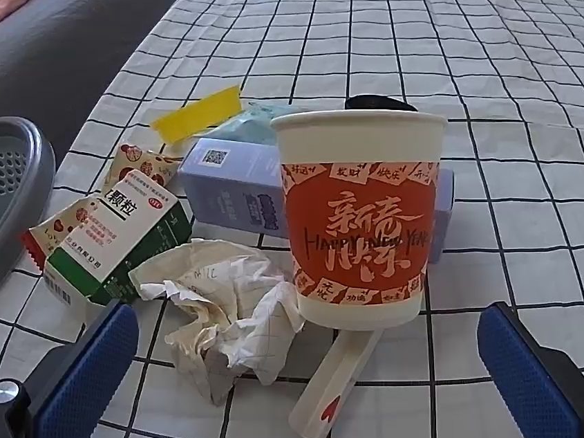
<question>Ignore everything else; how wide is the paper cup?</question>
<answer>around 55 millimetres</answer>
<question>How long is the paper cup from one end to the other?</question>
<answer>around 80 millimetres</answer>
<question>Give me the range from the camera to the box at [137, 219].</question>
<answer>around 220 millimetres</answer>
